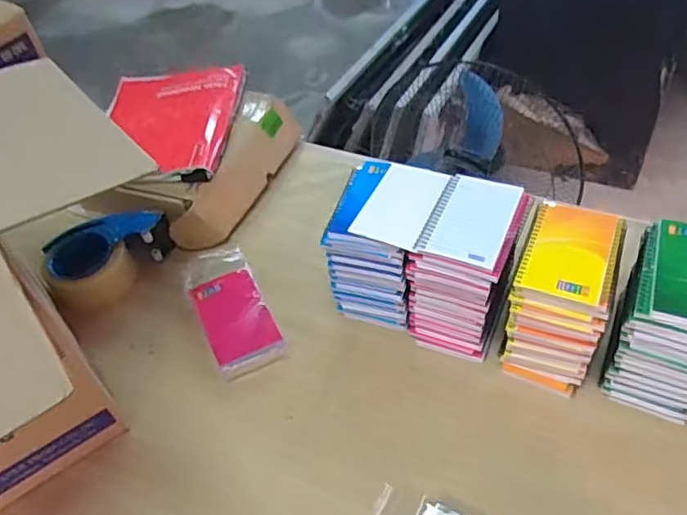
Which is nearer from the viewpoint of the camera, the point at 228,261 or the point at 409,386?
the point at 409,386

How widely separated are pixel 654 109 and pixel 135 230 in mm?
2108

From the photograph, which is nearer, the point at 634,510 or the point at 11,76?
the point at 634,510

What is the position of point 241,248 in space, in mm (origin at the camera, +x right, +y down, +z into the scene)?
(-155, -13, 926)

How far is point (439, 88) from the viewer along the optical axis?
2.186 meters

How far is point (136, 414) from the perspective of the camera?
0.708 m

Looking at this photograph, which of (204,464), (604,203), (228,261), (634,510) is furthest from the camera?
(604,203)

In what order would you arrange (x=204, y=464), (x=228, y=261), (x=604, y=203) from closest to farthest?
(x=204, y=464) < (x=228, y=261) < (x=604, y=203)

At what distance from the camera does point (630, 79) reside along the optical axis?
7.379 feet

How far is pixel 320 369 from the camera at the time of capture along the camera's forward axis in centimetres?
71.3

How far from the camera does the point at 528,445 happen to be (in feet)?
2.096

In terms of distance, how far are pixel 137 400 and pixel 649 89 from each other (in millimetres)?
2238

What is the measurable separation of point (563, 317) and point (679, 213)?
2.094m

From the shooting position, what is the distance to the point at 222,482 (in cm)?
63.4

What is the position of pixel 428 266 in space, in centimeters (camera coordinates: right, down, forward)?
(9.6, 1.1, 65.8)

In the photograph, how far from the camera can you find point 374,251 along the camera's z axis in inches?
26.85

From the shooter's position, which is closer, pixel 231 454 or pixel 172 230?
pixel 231 454

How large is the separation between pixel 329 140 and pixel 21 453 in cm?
203.1

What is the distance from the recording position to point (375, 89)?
2438 millimetres

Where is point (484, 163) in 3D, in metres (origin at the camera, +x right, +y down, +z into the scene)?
(0.276, -0.182, 1.142)

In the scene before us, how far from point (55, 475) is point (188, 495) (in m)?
0.154

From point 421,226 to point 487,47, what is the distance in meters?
1.992

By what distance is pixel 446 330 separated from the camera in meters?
0.725
